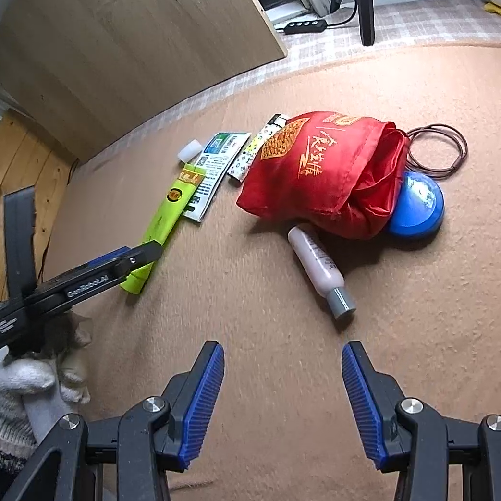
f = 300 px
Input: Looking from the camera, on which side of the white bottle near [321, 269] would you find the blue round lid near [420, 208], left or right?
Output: Right.
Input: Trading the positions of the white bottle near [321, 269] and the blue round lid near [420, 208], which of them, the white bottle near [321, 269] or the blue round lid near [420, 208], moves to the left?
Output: The blue round lid.
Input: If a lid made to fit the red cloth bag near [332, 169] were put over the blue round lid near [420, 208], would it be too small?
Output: No.
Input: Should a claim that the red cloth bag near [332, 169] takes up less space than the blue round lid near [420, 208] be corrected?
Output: Yes.
